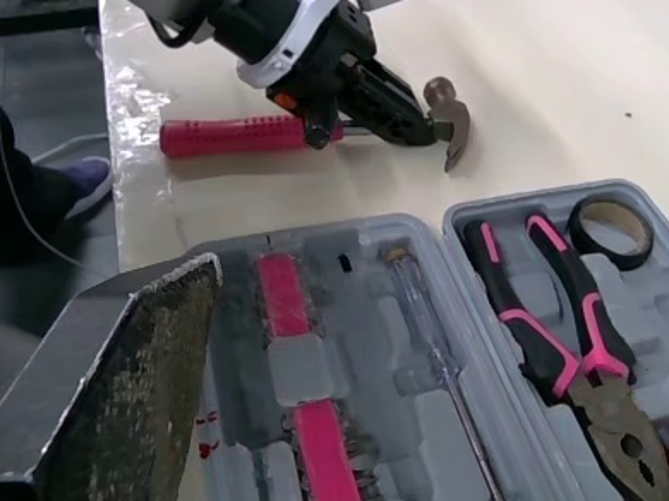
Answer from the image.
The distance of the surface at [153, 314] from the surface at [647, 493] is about 0.234 metres.
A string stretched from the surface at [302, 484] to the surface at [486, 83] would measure 0.305 metres.
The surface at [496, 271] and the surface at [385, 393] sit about 0.082 metres from each other.
